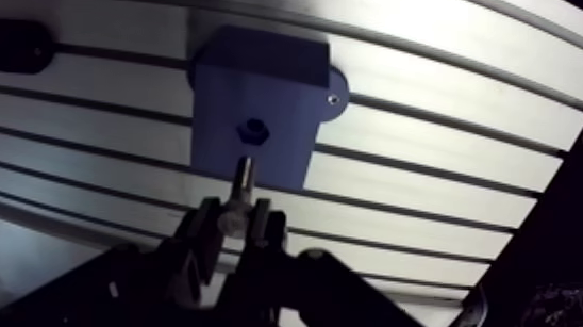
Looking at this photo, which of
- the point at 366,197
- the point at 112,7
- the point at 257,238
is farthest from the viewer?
the point at 366,197

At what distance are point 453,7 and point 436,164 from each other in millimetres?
134

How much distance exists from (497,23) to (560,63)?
0.066 metres

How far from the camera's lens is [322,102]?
0.224m

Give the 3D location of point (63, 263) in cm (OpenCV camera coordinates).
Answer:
(-29.1, 12.4, 44.7)

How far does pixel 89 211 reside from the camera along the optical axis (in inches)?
15.75

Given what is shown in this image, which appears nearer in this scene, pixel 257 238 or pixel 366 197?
pixel 257 238

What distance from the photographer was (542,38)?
24.8 centimetres

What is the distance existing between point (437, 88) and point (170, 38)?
19.9cm

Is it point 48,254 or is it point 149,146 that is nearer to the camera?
point 149,146

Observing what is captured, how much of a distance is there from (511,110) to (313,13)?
17.1 centimetres

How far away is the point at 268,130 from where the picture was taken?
243 mm

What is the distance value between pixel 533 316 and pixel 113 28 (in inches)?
91.89

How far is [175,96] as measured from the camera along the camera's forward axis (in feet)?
1.013

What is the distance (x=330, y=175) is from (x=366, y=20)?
5.36 inches

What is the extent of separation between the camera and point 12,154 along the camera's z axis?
0.363 meters

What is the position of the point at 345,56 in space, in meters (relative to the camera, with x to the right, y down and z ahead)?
(0.037, -0.075, 0.278)

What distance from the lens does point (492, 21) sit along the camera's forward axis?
24.8 centimetres

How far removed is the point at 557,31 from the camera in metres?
0.248

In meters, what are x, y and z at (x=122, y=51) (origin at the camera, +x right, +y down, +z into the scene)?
(-0.134, -0.089, 0.295)

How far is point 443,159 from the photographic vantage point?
323 mm

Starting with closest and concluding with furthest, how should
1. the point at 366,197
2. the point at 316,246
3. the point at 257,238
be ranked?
the point at 257,238, the point at 366,197, the point at 316,246

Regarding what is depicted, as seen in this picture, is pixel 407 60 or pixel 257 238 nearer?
pixel 257 238
